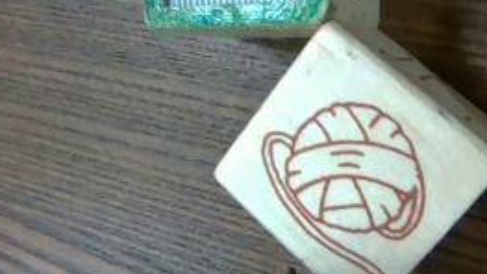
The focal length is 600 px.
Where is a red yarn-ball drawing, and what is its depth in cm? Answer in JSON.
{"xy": [343, 167], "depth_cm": 8.1}
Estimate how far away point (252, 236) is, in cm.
12.0
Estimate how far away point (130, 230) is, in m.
0.131
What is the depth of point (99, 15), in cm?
13.2
